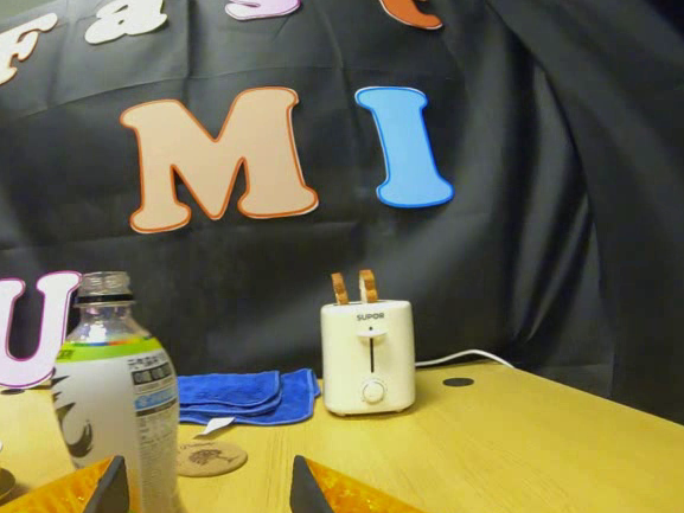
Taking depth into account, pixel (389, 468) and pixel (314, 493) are 27cm apart.
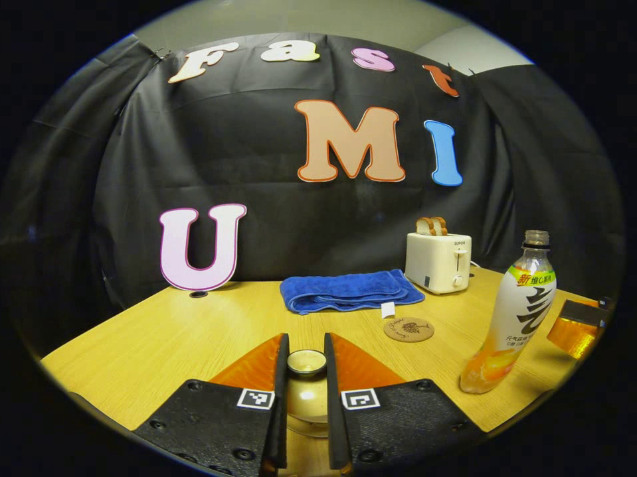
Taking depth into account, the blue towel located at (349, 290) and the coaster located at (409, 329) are 20cm apart.
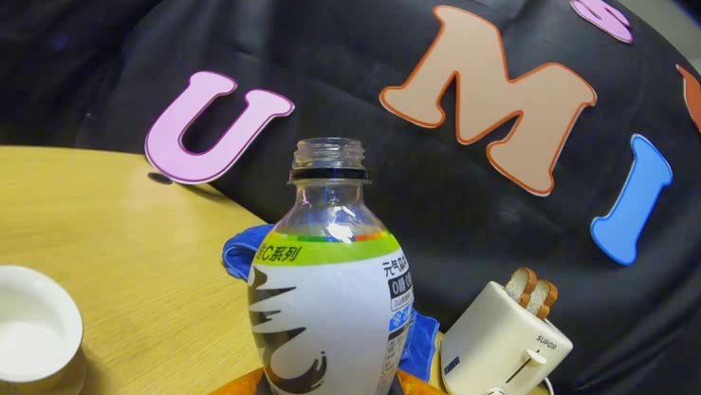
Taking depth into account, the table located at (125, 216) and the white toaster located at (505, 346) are 57cm apart.
